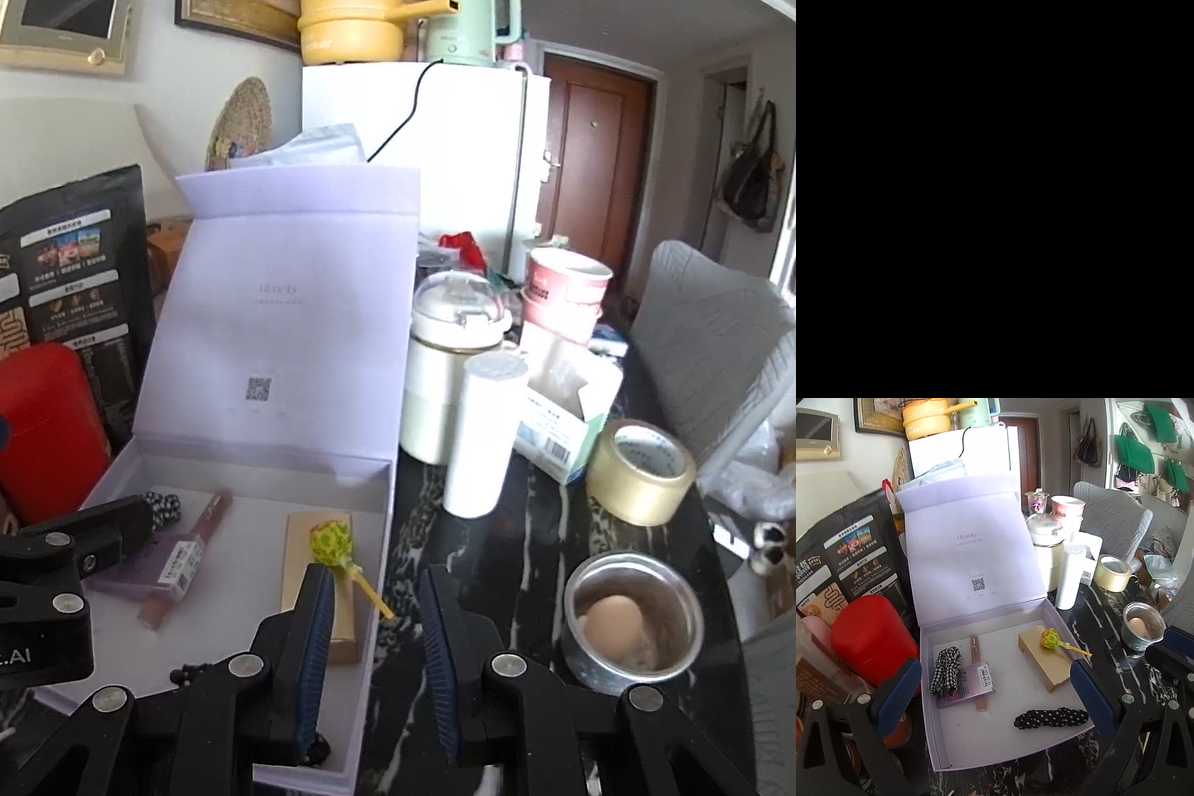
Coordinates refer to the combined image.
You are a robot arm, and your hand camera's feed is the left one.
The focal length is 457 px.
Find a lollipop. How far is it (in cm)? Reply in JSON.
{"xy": [333, 541], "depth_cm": 26.4}
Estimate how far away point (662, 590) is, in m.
0.255
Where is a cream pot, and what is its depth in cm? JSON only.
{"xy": [446, 367], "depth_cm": 34.4}
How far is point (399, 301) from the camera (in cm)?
34.7
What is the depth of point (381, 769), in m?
0.214
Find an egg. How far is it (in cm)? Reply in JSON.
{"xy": [631, 623], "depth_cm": 24.7}
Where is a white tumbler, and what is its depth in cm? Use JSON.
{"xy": [480, 433], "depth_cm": 31.9}
